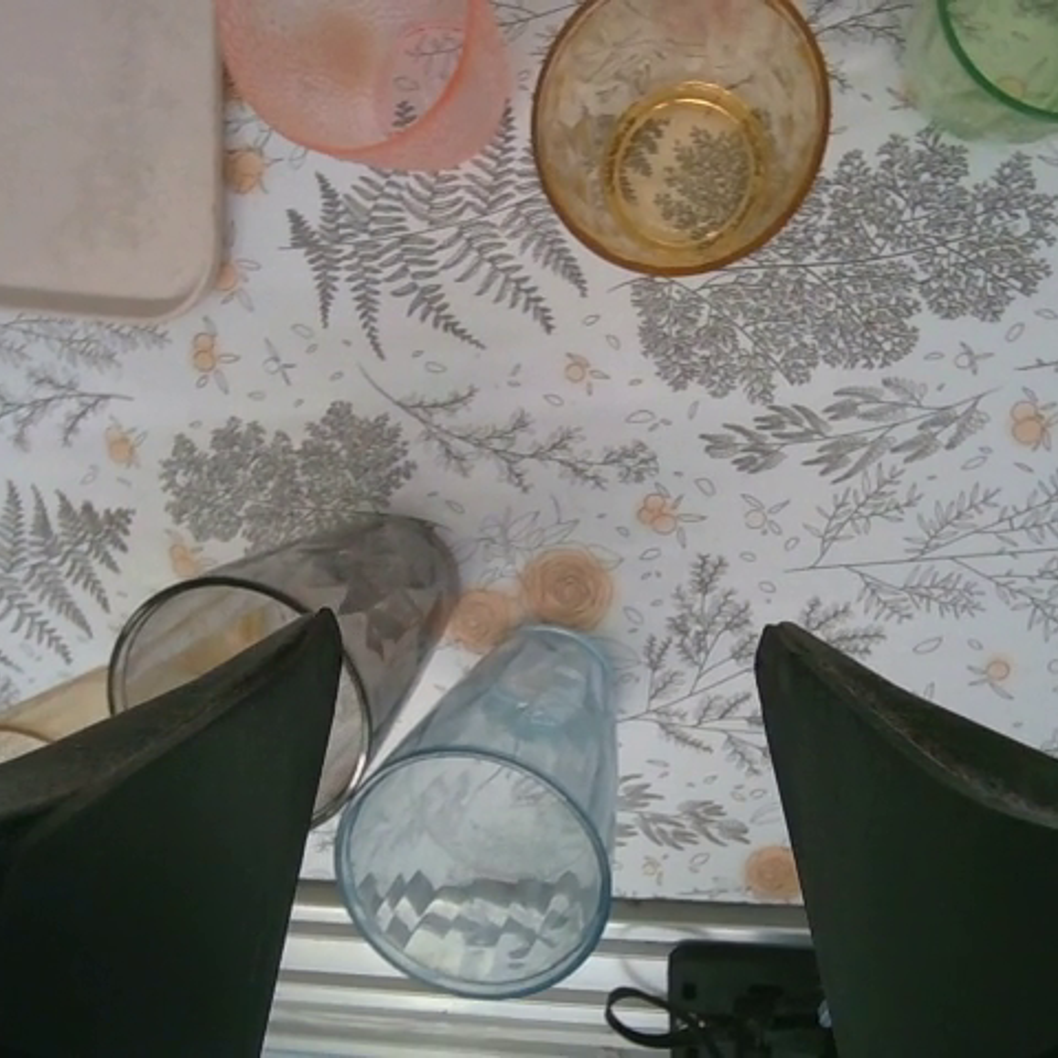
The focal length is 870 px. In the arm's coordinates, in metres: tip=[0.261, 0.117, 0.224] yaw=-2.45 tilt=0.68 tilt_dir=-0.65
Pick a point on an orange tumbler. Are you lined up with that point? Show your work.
Orange tumbler: pixel (679, 122)
Going straight down, the gripper lands at: (647, 466)
Error right in the picture ≈ 0.009 m
Error up in the picture ≈ 0.132 m
Picture right, in the arm's axes = (cos(yaw), sin(yaw)) = (cos(-2.45), sin(-2.45)) = (-0.770, -0.638)
Picture up, in the arm's axes = (-sin(yaw), cos(yaw)) = (0.638, -0.770)
Move = error right · picture right + error up · picture up = 0.009 · (-0.770, -0.638) + 0.132 · (0.638, -0.770) = (0.077, -0.107) m
Target = tip + move = (0.261, 0.117) + (0.077, -0.107) = (0.338, 0.010) m
Length of the move = √(0.077² + (-0.107)²) = 0.132 m
Lined up (within 0.02 m)? 0.132 ≥ 0.02, so no
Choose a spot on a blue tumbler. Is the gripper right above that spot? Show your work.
Blue tumbler: pixel (486, 827)
Going straight down, the gripper lands at: (647, 466)
Error right in the picture ≈ -0.035 m
Error up in the picture ≈ -0.092 m
Picture right, in the arm's axes = (cos(yaw), sin(yaw)) = (cos(-2.45), sin(-2.45)) = (-0.770, -0.638)
Picture up, in the arm's axes = (-sin(yaw), cos(yaw)) = (0.638, -0.770)
Move = error right · picture right + error up · picture up = -0.035 · (-0.770, -0.638) + (-0.092) · (0.638, -0.770) = (-0.032, 0.093) m
Target = tip + move = (0.261, 0.117) + (-0.032, 0.093) = (0.229, 0.210) m
Length of the move = √((-0.032)² + 0.093²) = 0.098 m
Lined up (within 0.02 m)? 0.098 ≥ 0.02, so no
